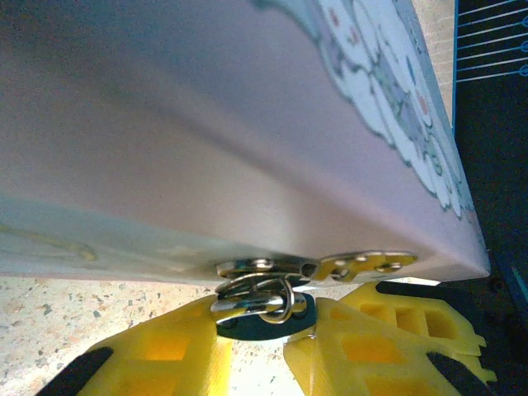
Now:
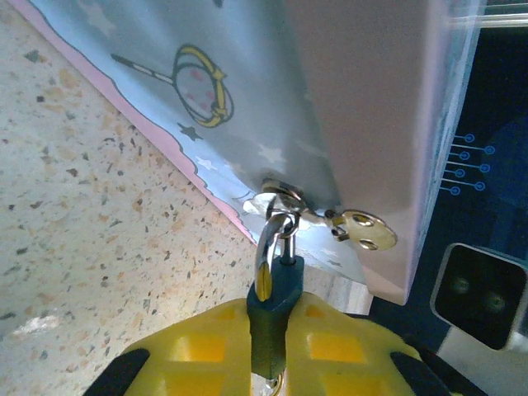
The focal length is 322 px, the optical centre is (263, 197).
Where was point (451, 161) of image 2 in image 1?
[513, 34]
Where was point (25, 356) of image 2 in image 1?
out of view
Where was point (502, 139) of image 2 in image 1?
out of view
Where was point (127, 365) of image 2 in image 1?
on the gripper
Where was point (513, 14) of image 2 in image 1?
out of view
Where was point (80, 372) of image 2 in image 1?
out of view
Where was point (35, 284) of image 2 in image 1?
out of view
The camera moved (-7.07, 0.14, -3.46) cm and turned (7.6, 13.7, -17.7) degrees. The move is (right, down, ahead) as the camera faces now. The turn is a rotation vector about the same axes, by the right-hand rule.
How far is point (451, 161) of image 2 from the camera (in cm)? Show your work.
In image 1: (513, 34)
Lens distortion: small
With the camera's turn undone = (513, 34) rotated by (-7.6, -13.7, 17.7) degrees = (425, 160)
Parallax in x = 425 - 451 = -26 px
Pixels from centre = 425 - 263 = 162 px
Depth = (focal length * move right - pixels from centre * move ahead) / parallax = (322 * (-7.07) - 162 * (-3.46)) / (-26) = (-2276.54 - (-560.52)) / (-26) = -1716.02 / (-26) = 66.0 cm
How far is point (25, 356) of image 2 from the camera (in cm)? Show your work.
In image 1: out of view, so can't triangulate
Depth by eye: about 8.1 cm
